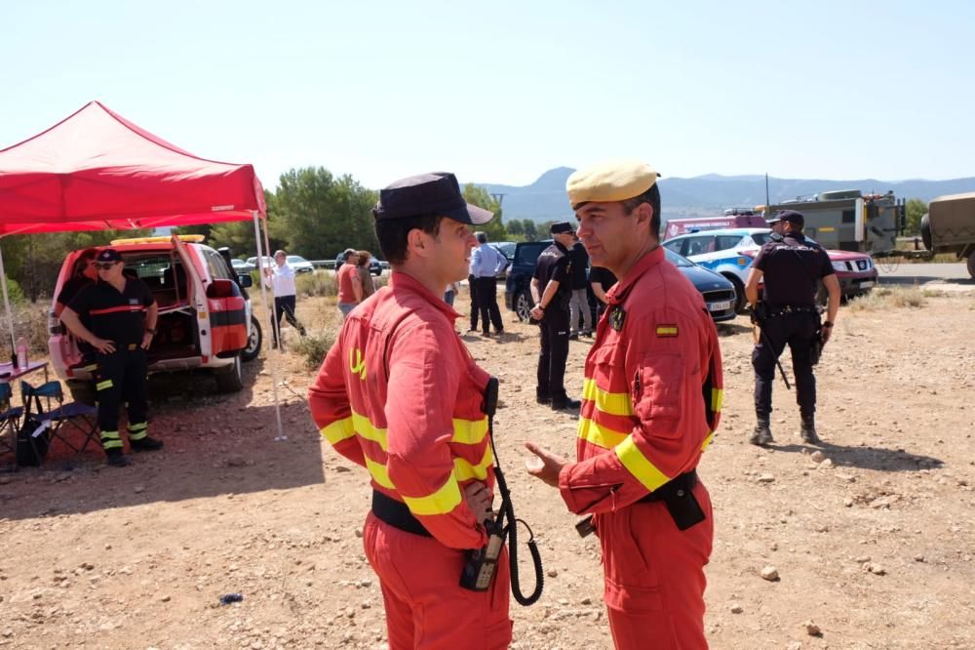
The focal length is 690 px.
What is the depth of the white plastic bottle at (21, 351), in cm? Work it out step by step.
Opposite edges: (20, 336), (23, 370)
True span ≈ 32.6 cm
Apparent span = √((23 - 20)² + (370 - 336)²) = 34 px
Distance = focal length · true span / apparent span = 690 · 32.6 / 34 = 661.6 cm
